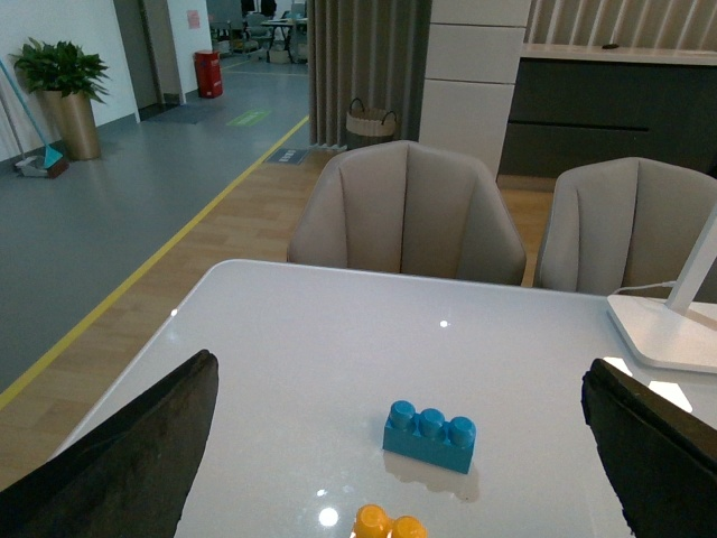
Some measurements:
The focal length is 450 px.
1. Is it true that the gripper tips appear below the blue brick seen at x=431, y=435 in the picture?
No.
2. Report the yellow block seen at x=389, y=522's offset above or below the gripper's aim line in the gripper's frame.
Shift 29.6 centimeters down.
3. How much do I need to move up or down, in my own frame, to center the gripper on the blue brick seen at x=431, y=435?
Approximately 30.0 centimeters down.
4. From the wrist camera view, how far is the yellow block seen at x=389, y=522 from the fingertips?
About 32.8 centimeters.
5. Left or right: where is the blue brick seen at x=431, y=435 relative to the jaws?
right
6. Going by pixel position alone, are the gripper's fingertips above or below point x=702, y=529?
The gripper's fingertips appear above point x=702, y=529 in the camera image.
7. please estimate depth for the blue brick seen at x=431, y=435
Looks like 45.6 centimeters.
